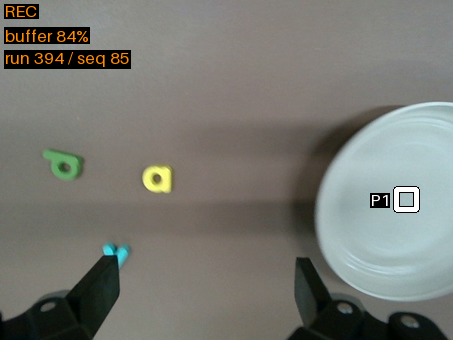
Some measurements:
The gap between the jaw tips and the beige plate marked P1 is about 0.230 metres.
